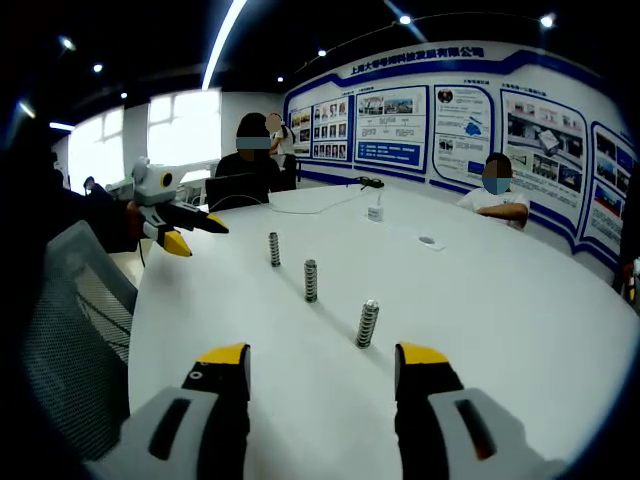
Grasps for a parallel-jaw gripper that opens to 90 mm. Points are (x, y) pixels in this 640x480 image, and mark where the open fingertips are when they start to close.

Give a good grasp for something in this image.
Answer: [[348, 317], [386, 337]]

